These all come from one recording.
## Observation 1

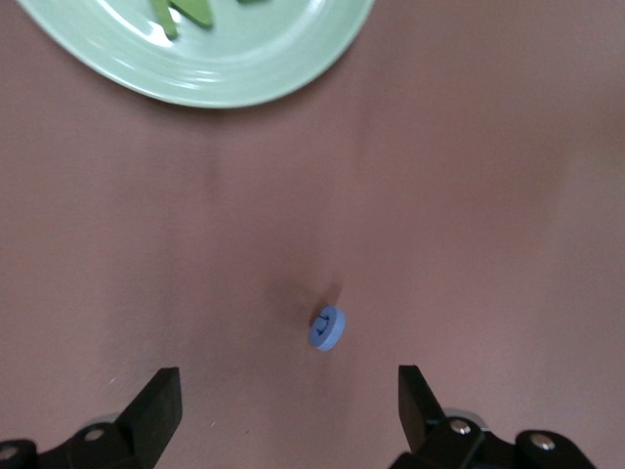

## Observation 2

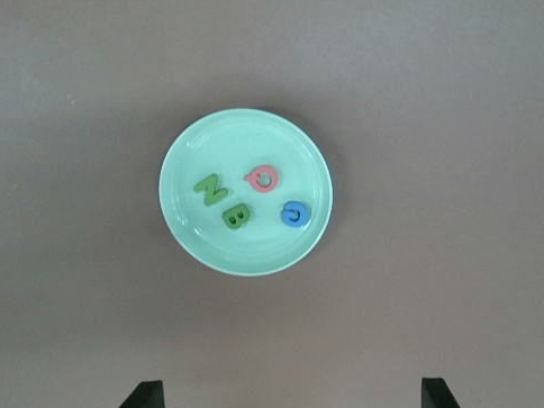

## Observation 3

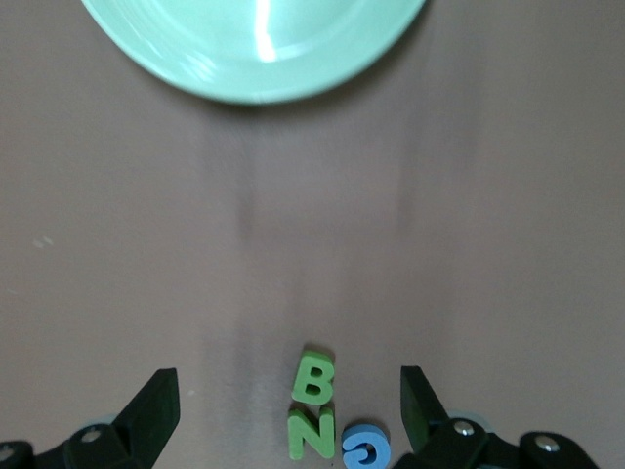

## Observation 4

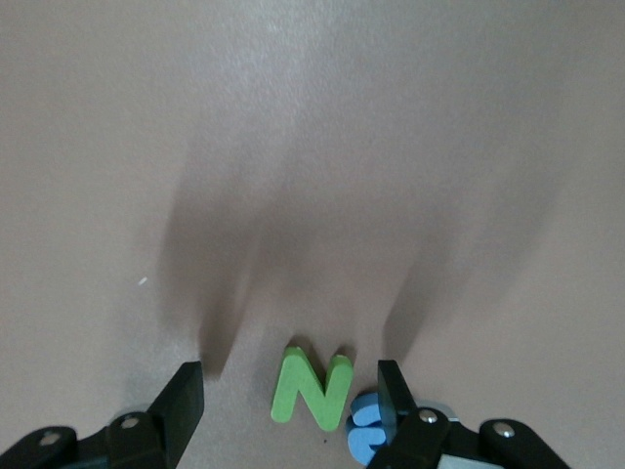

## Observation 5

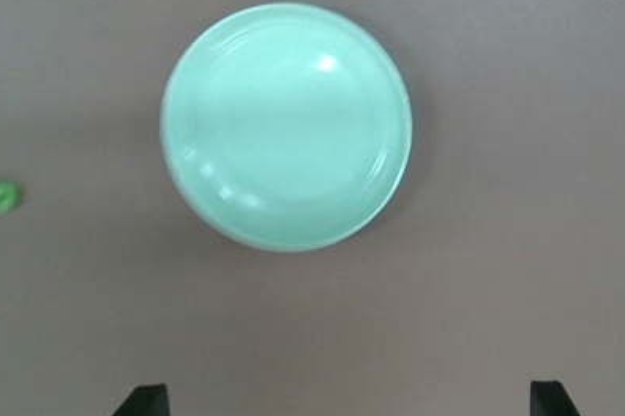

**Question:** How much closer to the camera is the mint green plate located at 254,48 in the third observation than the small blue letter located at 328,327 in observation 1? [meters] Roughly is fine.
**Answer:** 0.04 metres

